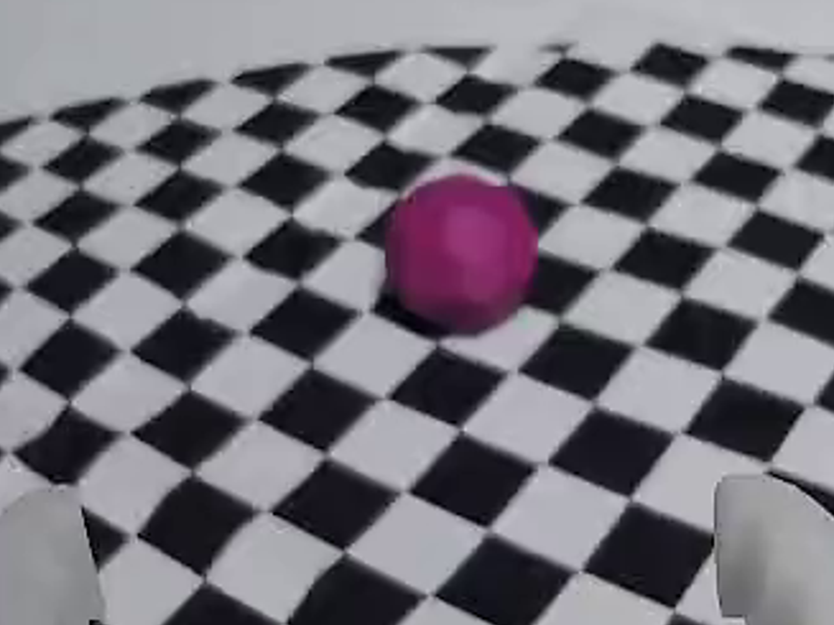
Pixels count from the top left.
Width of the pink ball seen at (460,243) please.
1.3 inches
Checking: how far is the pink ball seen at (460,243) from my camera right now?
11.7 inches
